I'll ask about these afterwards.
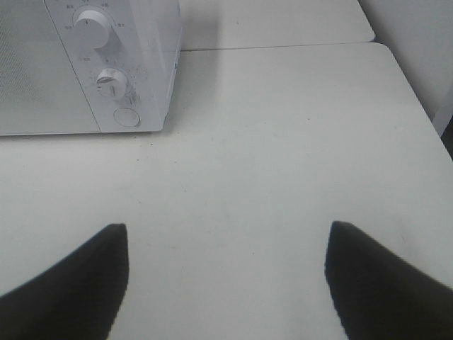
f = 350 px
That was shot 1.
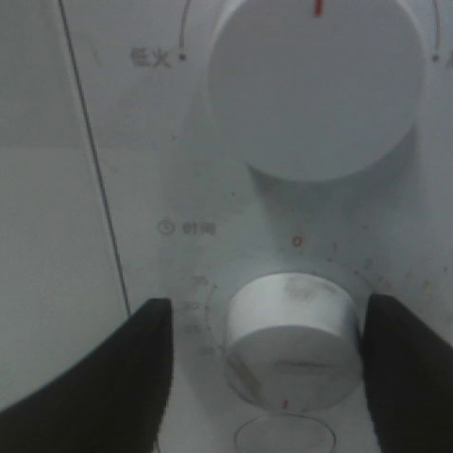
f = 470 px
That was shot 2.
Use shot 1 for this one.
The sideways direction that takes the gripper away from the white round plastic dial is right.
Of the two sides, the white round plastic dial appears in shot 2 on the right.
